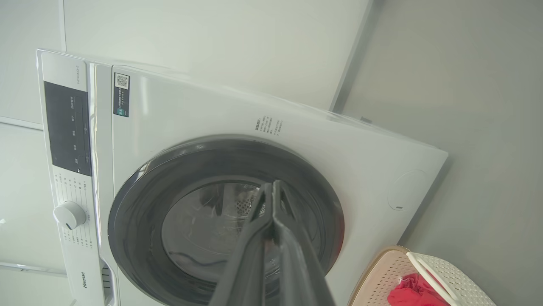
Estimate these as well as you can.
the basket at pixel (458, 282) range from camera	33.6 centimeters
the point at (482, 74) z-depth	40.3 centimeters
depth of the point at (68, 227)	33.6 centimeters
depth of the point at (225, 69)	78.8 centimeters
the point at (482, 126) depth	40.5 centimeters
front-most of the point at (75, 78), the point at (450, 167)	The point at (75, 78)
viewer distance to the point at (497, 216)	36.0 centimeters
